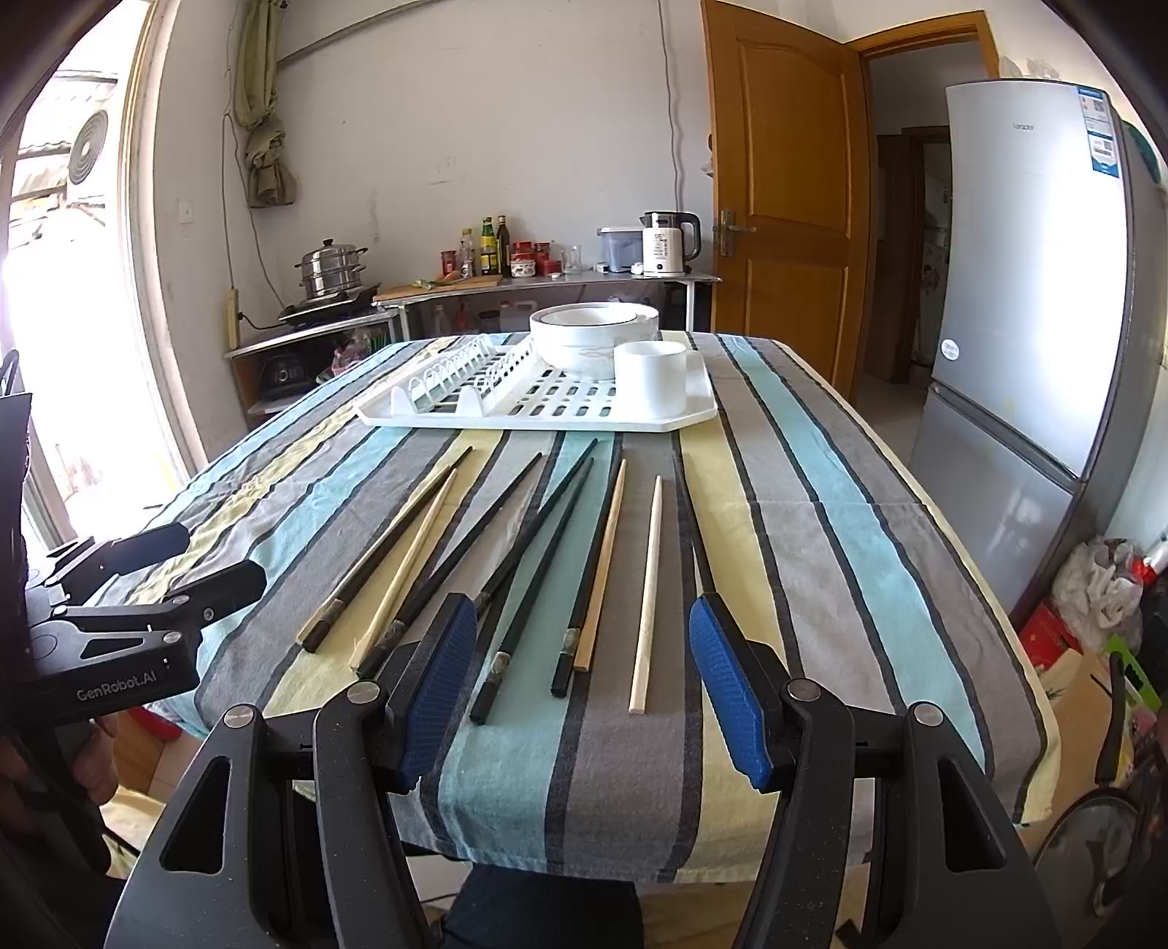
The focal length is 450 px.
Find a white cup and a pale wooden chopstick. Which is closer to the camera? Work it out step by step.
White cup: at (650, 370), depth ≈ 38.2 cm
Pale wooden chopstick: at (655, 518), depth ≈ 29.4 cm
Depths: 29.4 < 38.2
Answer: pale wooden chopstick
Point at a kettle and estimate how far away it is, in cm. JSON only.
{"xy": [663, 245], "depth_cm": 135.4}
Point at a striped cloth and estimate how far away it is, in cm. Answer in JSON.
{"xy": [837, 565], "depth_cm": 24.8}
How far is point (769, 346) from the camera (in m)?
0.68
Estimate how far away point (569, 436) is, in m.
0.41
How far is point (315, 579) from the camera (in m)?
0.25
